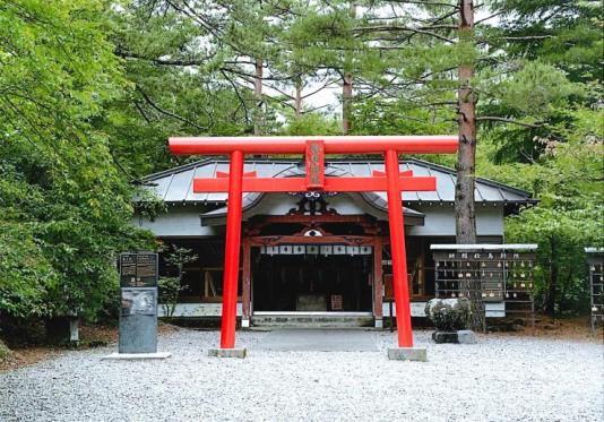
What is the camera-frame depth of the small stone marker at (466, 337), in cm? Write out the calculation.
Edges: (457, 337), (476, 337)
Physical span across the view ≈ 33.1 cm
Apparent span = 476 − 457 = 19 px
Focal length ≈ 640 px
Depth = focal length × physical span / apparent span = 640 × 33.1 / 19 = 1114.9 cm
